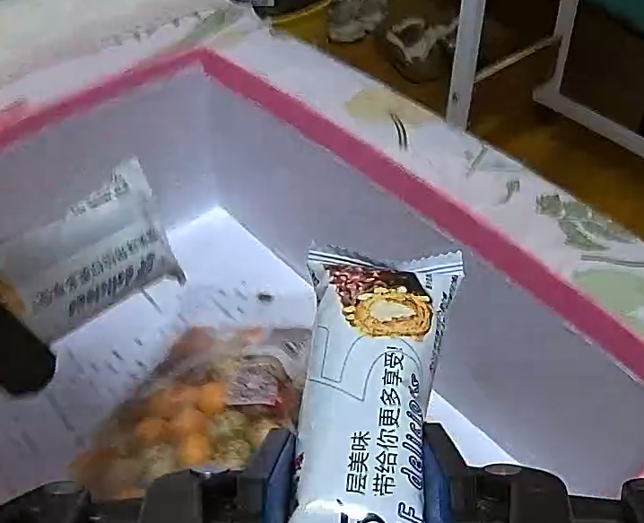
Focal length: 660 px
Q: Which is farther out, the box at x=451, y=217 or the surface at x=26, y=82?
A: The surface at x=26, y=82
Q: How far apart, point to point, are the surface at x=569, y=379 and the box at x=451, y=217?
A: 0.074 m
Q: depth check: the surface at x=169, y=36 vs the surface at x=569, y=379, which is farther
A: The surface at x=169, y=36
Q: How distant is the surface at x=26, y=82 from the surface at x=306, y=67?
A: 0.256 m
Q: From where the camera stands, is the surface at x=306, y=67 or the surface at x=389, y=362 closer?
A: The surface at x=389, y=362
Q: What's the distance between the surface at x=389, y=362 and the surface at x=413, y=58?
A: 1.275 m
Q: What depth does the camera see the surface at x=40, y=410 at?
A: 0.298 m
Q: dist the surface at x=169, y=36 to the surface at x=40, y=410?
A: 0.422 m
